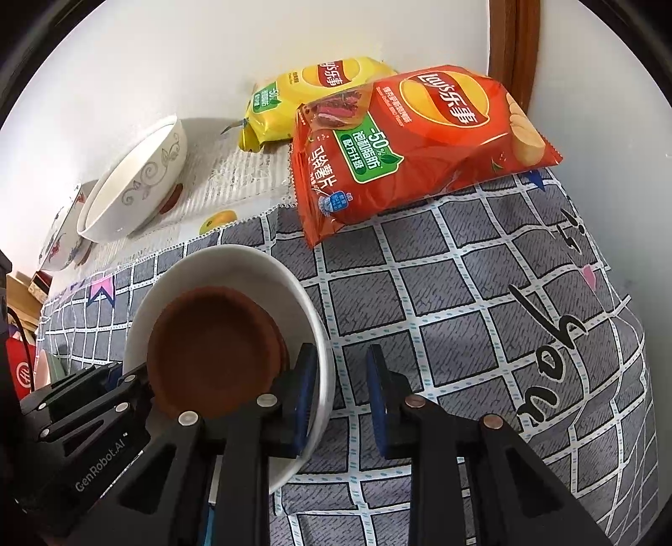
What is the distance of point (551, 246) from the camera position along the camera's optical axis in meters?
0.133

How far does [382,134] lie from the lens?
0.135 meters

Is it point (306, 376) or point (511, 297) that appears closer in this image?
point (306, 376)

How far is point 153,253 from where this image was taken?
0.667 feet

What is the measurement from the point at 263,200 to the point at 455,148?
149 millimetres

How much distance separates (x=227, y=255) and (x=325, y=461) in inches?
4.51

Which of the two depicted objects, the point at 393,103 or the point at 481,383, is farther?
the point at 393,103

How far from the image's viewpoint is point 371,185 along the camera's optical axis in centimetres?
13.6

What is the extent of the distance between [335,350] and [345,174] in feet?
0.321

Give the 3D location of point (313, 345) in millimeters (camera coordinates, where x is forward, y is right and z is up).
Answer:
(110, -12, -26)

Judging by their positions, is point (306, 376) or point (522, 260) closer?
point (306, 376)

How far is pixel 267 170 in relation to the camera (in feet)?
0.738

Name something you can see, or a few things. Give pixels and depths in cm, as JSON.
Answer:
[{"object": "brown bowl", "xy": [214, 357], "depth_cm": 11.7}]

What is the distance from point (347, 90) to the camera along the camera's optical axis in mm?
142

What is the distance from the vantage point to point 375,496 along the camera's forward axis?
9.2cm

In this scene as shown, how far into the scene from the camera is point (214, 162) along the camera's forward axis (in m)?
0.259

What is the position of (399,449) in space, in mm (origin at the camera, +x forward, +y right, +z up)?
(63, 17, -48)

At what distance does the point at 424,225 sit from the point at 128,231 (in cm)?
30.5
